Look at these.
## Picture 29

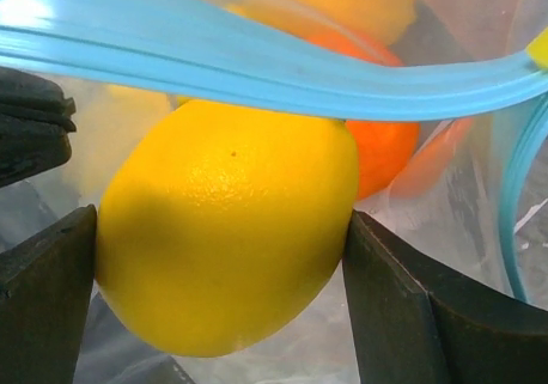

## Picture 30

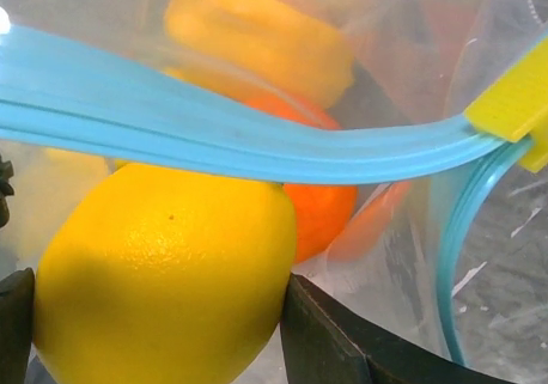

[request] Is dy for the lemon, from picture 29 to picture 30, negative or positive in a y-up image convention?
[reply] negative
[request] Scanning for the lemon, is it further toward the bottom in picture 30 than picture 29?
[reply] yes
